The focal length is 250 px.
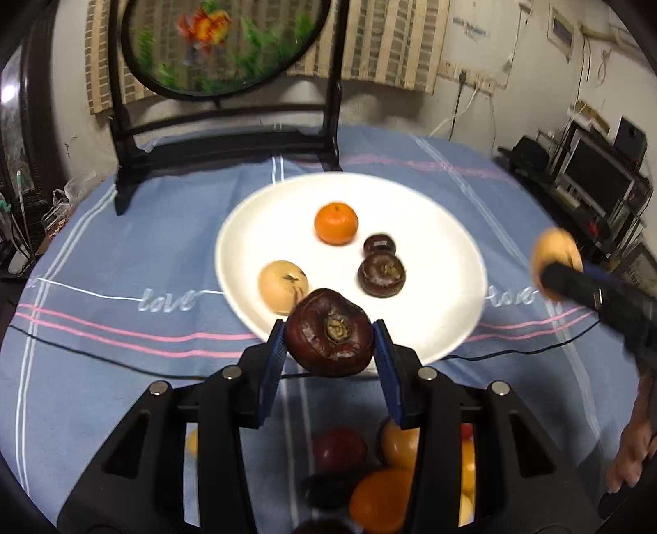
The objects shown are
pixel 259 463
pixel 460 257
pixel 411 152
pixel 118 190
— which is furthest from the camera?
pixel 411 152

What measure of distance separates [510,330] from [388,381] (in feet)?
0.657

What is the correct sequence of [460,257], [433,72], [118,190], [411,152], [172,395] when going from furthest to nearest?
[433,72], [411,152], [118,190], [460,257], [172,395]

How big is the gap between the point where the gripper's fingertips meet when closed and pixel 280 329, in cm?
3.1

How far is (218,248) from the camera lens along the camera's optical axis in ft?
0.667

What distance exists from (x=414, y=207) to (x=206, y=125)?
894mm

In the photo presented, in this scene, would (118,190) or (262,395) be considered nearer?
(262,395)

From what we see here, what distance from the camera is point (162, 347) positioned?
16.2cm

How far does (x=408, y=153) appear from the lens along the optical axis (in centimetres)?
43.8

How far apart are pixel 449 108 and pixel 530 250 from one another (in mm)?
944

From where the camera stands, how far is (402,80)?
28.44 inches

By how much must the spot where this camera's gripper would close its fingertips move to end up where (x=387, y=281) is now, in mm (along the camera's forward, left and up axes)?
(78, -50, 17)

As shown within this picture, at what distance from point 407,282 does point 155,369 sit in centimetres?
23.5

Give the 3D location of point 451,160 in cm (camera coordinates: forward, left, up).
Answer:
(44.2, -25.1, 20.3)

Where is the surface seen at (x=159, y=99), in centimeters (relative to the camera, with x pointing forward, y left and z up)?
(70.7, 70.2, 66.8)

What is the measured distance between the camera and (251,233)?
9.72 inches

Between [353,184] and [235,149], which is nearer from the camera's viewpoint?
[353,184]

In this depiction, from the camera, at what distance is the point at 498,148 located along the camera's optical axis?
96.7 cm

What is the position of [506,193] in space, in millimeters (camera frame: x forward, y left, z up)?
(388, -344, 129)

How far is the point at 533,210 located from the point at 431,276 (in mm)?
346

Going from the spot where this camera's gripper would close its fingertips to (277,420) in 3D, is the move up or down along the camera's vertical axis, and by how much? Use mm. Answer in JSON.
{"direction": "down", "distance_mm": 74}

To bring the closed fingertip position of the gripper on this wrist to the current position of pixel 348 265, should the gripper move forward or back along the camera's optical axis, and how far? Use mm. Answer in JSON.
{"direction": "forward", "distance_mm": 113}

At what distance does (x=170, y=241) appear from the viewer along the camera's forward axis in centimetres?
24.4

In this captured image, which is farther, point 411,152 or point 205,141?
point 411,152

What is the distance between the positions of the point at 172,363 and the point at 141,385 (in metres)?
0.034

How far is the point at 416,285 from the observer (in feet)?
0.759

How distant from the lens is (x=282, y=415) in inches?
5.77
